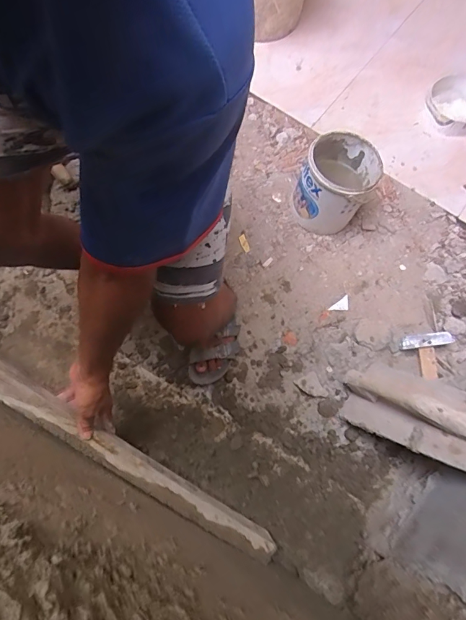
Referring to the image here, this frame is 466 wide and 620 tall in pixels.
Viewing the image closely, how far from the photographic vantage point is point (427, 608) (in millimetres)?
547

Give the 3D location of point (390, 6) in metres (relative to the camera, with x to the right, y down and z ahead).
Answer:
(0.538, -1.036, 1.368)

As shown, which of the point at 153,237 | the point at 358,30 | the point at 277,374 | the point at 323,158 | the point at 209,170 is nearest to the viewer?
the point at 209,170

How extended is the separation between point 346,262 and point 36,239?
734mm

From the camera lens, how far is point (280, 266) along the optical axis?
1037 mm

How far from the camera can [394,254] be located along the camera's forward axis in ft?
3.52

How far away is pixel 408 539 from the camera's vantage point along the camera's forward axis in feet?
2.27

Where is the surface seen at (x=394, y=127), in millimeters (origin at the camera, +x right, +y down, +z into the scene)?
(463, -526, 1151)

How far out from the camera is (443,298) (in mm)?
1039

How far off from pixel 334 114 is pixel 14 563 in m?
1.28

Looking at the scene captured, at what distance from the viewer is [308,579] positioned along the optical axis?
747 millimetres

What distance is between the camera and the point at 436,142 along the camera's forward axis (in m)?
1.16

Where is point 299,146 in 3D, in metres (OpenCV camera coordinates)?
(0.190, -0.468, 1.145)

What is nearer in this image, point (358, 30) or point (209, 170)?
point (209, 170)

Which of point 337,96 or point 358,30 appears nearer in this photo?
point 337,96

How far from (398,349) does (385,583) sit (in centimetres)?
49.4

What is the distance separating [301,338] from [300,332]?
0.051 feet

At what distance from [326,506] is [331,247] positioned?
2.046 ft

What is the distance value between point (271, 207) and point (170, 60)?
922 millimetres

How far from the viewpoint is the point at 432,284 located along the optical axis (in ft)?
3.44

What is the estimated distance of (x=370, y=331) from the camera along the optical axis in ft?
3.19

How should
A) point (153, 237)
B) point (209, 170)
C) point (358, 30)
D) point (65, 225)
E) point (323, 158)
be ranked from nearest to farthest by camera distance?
point (209, 170), point (153, 237), point (65, 225), point (323, 158), point (358, 30)

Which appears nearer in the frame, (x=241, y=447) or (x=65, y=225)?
(x=65, y=225)
